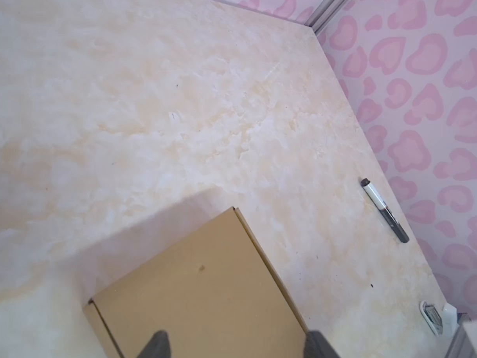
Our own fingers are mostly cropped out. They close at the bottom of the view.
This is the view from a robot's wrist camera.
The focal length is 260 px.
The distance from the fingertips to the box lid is 13.3 cm.
